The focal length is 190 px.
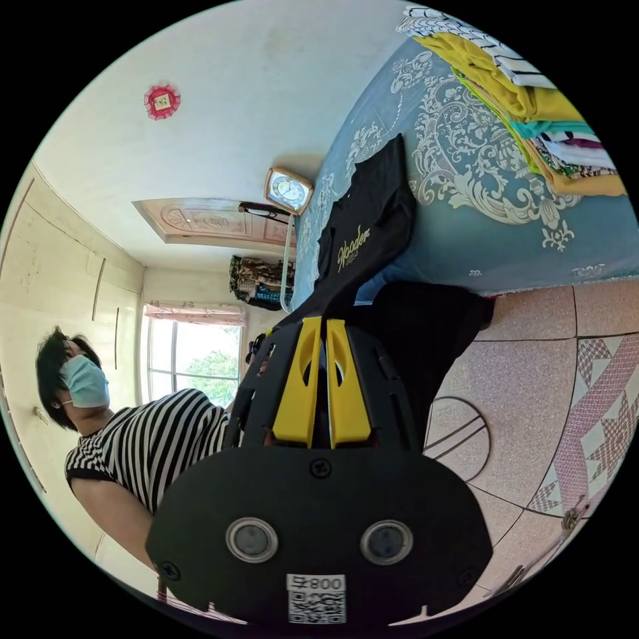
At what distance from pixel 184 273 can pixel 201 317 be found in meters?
1.186

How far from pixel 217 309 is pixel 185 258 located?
132.0cm

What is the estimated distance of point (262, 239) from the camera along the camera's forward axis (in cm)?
282.7

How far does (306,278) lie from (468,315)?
106.8 centimetres

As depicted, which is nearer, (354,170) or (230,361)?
(354,170)

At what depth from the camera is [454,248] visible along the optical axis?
0.299 m

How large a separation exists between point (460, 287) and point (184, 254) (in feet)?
13.898

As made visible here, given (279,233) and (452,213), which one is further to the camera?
(279,233)

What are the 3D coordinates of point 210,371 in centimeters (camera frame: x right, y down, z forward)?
(-276.8, 113.7, 403.7)

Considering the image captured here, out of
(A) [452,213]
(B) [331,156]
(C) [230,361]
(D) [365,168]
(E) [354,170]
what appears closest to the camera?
(A) [452,213]

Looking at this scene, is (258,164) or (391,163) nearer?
(391,163)

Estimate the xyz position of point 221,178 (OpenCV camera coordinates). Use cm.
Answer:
(-99.0, -142.7, 133.6)

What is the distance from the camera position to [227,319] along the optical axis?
386.0 centimetres

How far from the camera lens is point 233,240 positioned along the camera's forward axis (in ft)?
9.193

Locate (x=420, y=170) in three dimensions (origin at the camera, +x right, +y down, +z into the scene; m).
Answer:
(0.251, -0.395, 0.340)

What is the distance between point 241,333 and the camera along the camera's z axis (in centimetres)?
406.6

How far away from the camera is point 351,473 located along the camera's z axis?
44 mm

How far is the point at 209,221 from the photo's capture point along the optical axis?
2.170 metres

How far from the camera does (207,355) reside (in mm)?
4007

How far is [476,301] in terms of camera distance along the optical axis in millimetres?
484

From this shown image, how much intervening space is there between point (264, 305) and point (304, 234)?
242.3 cm

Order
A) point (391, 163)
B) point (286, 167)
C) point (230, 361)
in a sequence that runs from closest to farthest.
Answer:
1. point (391, 163)
2. point (286, 167)
3. point (230, 361)

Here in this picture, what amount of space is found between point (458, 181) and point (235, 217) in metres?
2.676
